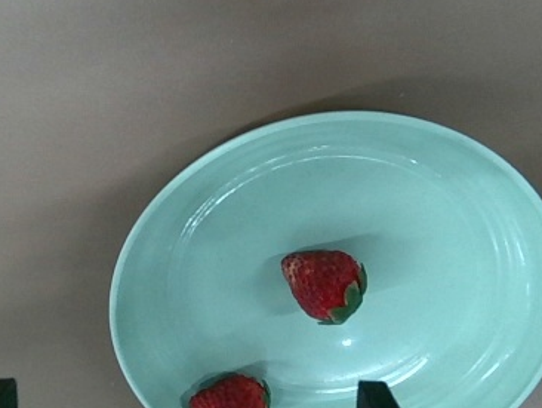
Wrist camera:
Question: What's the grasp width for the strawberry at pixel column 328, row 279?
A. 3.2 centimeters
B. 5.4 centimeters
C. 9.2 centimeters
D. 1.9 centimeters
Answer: A. 3.2 centimeters

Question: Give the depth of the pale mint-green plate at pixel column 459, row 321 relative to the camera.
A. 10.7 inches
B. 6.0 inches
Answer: A. 10.7 inches

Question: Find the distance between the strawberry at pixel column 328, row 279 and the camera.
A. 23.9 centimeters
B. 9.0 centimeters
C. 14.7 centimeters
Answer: A. 23.9 centimeters

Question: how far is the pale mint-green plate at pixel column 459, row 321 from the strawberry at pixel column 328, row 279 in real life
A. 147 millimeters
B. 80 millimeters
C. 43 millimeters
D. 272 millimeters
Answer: B. 80 millimeters

